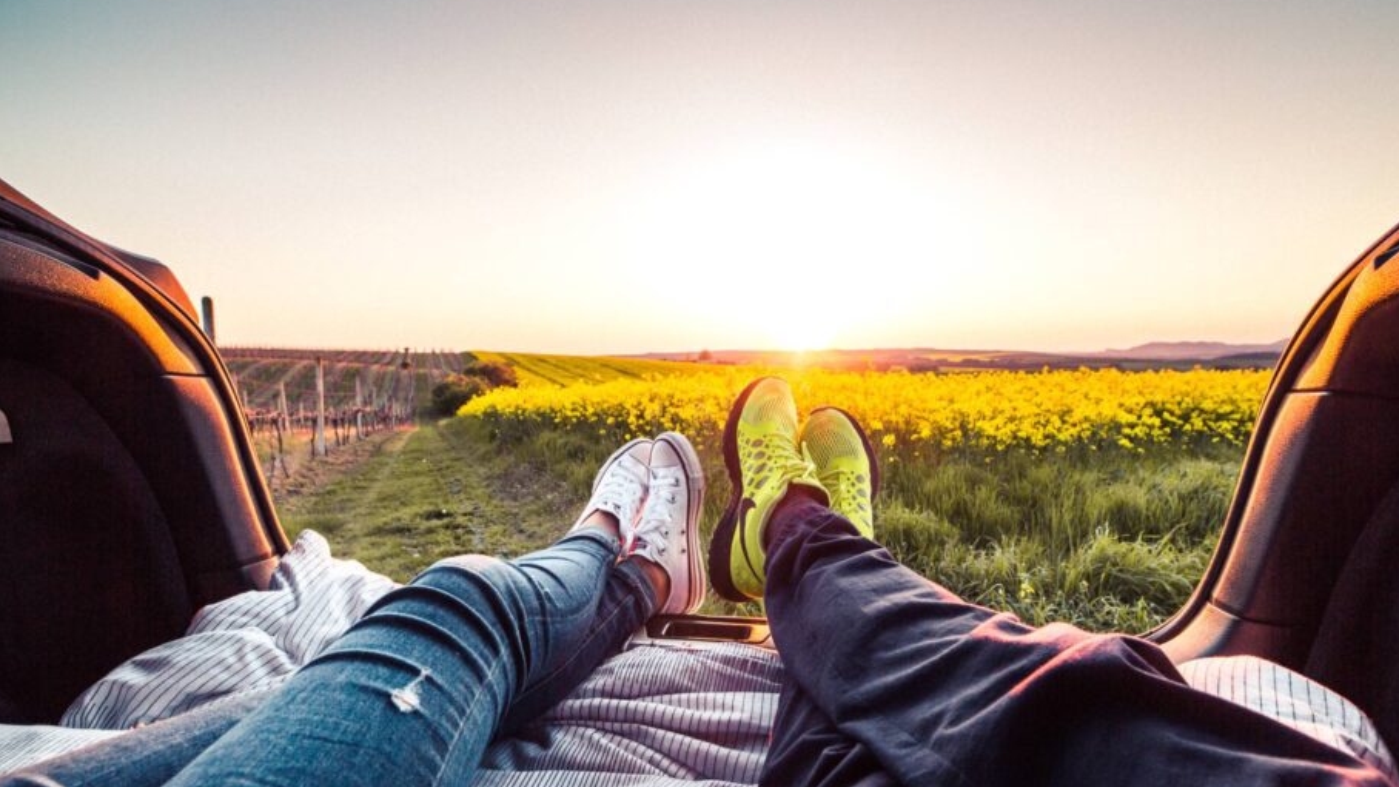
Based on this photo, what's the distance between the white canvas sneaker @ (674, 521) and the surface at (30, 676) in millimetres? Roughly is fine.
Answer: 596 mm
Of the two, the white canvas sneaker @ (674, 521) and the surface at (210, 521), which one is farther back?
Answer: The white canvas sneaker @ (674, 521)
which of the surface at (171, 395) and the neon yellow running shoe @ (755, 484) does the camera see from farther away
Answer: The neon yellow running shoe @ (755, 484)
